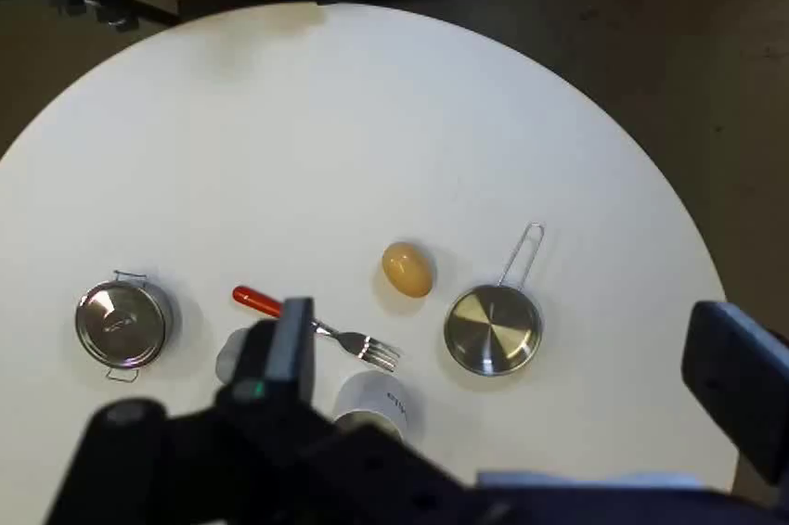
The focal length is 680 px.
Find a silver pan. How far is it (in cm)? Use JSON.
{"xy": [492, 329], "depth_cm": 69.8}
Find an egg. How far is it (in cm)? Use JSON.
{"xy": [407, 269], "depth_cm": 67.5}
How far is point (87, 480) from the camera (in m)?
0.094
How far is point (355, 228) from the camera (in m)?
0.721
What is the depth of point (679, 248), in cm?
68.7
